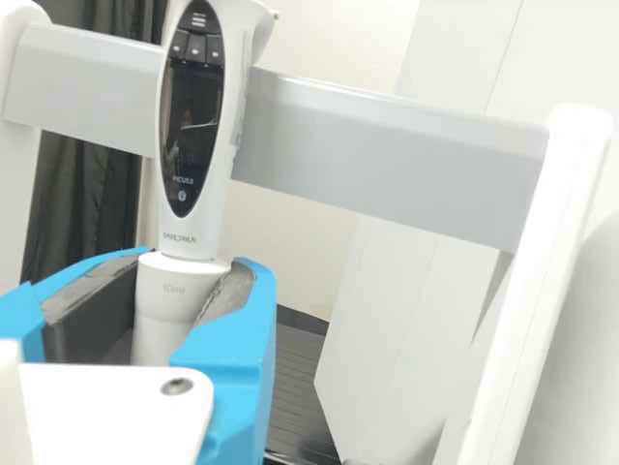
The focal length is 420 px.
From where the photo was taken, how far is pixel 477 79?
0.293 meters

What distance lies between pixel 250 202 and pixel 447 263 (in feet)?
2.623

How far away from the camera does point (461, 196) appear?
0.171 meters

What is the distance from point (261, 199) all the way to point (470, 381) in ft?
2.929

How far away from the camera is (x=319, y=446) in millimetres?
479

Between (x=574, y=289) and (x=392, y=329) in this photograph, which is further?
(x=392, y=329)

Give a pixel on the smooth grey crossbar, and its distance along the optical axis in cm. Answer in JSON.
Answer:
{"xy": [387, 155], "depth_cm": 17.6}

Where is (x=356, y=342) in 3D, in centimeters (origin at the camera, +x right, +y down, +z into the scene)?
(4.2, 10.9, 41.8)

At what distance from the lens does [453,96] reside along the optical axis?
317mm

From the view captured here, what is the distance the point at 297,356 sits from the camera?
64.1 cm

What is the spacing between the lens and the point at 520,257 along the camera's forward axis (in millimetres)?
165

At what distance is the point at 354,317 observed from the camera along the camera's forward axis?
42.9 cm

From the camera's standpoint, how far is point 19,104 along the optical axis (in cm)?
21.3

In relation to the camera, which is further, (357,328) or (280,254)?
(280,254)

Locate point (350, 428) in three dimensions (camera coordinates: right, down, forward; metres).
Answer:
(0.035, 0.186, 0.401)

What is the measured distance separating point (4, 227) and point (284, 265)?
829 millimetres

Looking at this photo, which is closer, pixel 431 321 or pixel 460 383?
pixel 460 383

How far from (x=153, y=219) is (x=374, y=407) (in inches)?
37.39
